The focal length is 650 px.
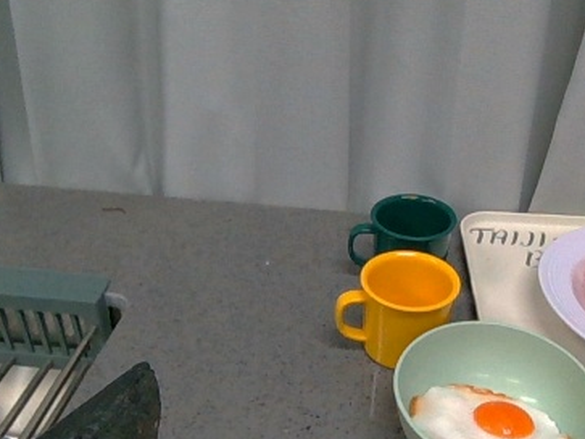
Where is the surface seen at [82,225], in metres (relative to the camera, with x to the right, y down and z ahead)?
(-0.217, 0.007, 0.701)

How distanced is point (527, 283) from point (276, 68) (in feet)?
1.051

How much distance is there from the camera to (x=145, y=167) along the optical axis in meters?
0.749

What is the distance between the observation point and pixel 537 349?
43.1cm

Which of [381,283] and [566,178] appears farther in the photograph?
[566,178]

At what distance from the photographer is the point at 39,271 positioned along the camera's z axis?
60.9 centimetres

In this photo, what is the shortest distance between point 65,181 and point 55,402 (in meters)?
0.305

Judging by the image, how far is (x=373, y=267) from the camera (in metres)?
0.498

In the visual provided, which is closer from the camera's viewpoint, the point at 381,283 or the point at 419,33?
the point at 381,283

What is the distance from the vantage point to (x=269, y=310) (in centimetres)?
56.3

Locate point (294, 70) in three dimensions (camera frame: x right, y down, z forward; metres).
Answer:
(0.003, -0.145, 0.645)

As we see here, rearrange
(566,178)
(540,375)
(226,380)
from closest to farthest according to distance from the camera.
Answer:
(540,375)
(226,380)
(566,178)

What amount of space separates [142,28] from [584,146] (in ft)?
1.496

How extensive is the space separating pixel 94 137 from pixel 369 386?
424mm

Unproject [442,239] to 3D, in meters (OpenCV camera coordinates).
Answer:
(0.127, 0.017, 0.537)

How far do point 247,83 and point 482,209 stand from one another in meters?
0.281

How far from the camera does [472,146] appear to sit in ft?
2.130

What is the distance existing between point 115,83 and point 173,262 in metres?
0.201

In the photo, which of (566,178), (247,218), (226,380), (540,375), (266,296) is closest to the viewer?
(540,375)

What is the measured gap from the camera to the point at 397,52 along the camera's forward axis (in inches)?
24.73

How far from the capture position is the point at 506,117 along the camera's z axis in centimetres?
62.6

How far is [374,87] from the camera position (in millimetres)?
653

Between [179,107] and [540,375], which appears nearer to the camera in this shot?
[540,375]
